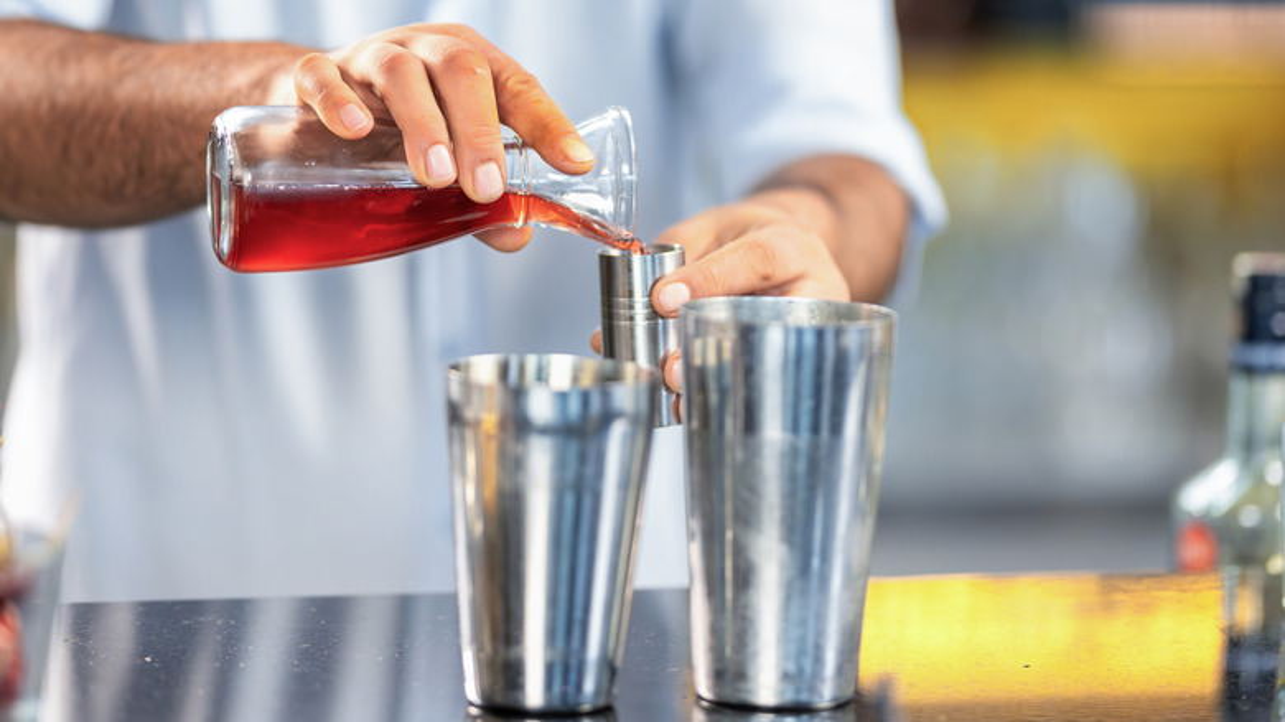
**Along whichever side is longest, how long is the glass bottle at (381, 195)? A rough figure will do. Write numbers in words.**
One hundred eighty-nine millimetres

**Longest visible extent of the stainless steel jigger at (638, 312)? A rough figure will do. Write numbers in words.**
Seventy-three millimetres

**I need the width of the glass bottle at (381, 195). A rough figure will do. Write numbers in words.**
Sixty millimetres

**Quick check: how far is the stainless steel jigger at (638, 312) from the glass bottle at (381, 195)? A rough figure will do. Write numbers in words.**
One hundred forty millimetres

